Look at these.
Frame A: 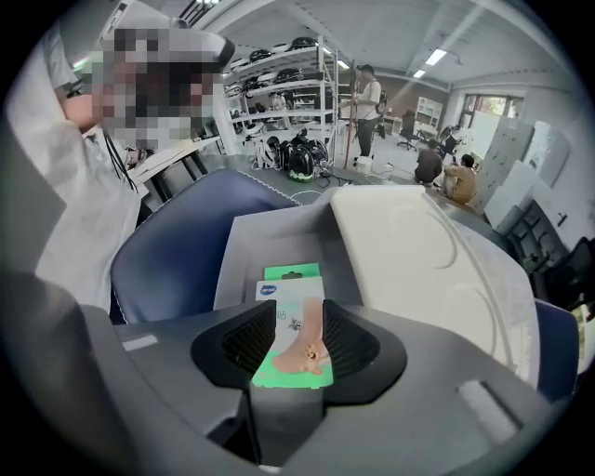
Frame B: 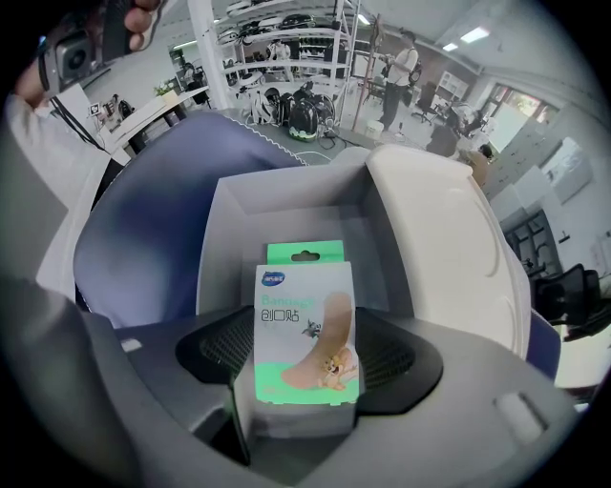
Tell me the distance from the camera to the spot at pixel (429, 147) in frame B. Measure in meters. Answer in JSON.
{"value_m": 1.71}

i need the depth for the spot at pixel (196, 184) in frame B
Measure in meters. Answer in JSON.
{"value_m": 0.14}

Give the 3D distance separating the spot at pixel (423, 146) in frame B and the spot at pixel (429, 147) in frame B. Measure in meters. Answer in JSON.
{"value_m": 0.50}

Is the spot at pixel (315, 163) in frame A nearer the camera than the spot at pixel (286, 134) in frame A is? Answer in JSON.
{"value": true}

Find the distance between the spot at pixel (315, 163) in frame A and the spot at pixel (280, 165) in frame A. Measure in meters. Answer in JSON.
{"value_m": 0.58}

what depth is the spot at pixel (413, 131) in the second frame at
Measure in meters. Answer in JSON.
{"value_m": 2.32}

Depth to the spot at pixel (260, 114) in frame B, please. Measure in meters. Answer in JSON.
{"value_m": 1.44}

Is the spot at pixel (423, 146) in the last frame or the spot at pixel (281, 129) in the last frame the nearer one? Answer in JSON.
{"value": "spot at pixel (281, 129) in the last frame"}

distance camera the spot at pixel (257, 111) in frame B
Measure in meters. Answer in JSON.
{"value_m": 1.40}

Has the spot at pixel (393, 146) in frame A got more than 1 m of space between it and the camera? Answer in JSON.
{"value": true}

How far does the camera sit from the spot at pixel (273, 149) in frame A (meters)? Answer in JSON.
{"value_m": 1.95}

